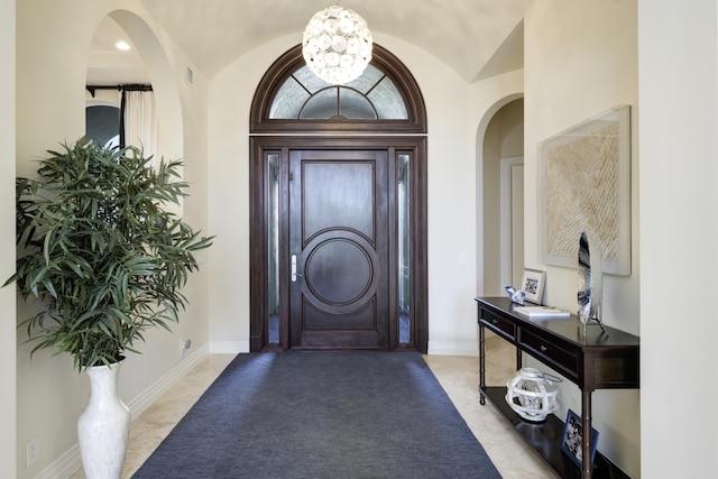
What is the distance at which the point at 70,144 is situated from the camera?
2346 mm

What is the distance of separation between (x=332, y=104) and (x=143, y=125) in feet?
7.79

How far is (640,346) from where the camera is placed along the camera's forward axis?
1.71 metres

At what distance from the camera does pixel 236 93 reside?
15.4 feet

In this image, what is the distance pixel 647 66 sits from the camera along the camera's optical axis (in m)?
1.50

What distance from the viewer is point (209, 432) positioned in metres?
2.77

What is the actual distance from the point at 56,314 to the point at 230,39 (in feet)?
10.2

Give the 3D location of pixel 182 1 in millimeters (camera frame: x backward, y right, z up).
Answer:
(-3332, -1339, 1803)

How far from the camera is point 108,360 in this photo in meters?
2.03

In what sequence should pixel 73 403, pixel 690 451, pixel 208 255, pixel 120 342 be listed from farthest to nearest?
pixel 208 255
pixel 73 403
pixel 120 342
pixel 690 451

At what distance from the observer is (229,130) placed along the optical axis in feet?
15.3

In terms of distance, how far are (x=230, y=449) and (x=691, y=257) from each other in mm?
2437

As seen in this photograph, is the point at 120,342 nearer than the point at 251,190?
Yes

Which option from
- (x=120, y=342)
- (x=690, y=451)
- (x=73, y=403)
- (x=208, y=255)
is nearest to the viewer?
(x=690, y=451)

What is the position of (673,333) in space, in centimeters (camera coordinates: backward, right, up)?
(-139, 100, -30)

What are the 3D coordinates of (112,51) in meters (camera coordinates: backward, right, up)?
(-4.56, -2.55, 1.95)

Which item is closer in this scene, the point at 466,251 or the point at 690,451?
the point at 690,451

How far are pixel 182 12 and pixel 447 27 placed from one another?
226 cm

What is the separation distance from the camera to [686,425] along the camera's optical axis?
1.34 metres

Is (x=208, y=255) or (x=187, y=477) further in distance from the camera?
(x=208, y=255)

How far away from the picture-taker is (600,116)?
2.26m

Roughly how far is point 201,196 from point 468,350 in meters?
3.18

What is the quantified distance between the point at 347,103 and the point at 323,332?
2.49 metres
